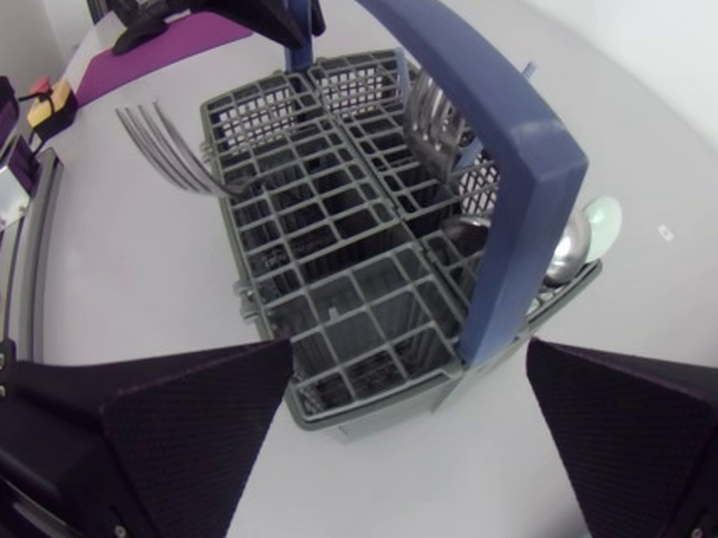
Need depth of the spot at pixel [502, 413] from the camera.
23.2cm.
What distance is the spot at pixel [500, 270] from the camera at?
9.2cm.
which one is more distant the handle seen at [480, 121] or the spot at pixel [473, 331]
The spot at pixel [473, 331].
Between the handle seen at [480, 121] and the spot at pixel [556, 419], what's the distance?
7.2cm.
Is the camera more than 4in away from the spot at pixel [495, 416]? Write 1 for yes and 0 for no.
1
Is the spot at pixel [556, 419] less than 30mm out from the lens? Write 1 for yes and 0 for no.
0
